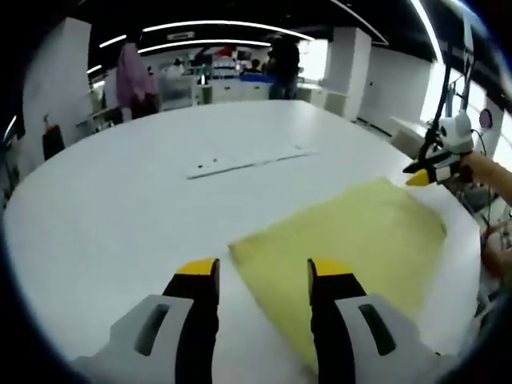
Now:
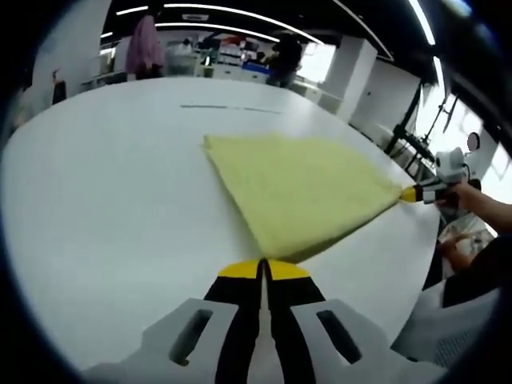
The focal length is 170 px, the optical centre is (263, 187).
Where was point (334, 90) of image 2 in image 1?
[336, 86]
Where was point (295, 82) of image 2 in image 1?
[298, 85]
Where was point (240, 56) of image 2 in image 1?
[234, 67]
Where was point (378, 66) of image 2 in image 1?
[374, 53]
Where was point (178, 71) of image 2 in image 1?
[174, 96]
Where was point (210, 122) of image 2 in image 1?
[240, 214]
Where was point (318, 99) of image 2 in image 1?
[324, 100]
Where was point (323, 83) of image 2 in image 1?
[324, 80]
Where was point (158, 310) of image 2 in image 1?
out of view
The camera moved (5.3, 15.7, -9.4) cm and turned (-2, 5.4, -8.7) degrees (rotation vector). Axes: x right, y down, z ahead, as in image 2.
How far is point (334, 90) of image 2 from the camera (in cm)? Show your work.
Same point in image 1: (336, 86)
Lens distortion: too large to triangulate
Estimated depth: about 352.3 cm
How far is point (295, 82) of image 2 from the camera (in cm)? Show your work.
Same point in image 1: (298, 85)
Lens distortion: too large to triangulate
Estimated depth: about 249.4 cm
